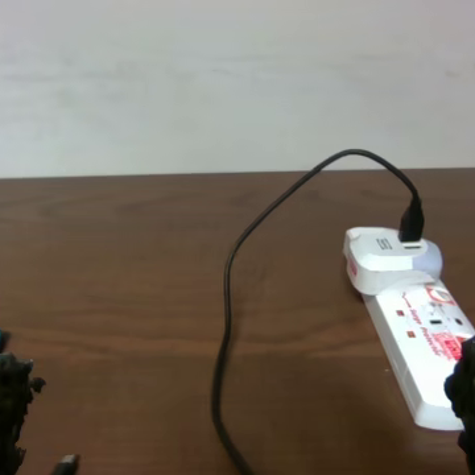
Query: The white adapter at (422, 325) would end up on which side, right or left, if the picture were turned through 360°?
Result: right
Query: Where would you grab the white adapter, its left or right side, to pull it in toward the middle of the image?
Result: left
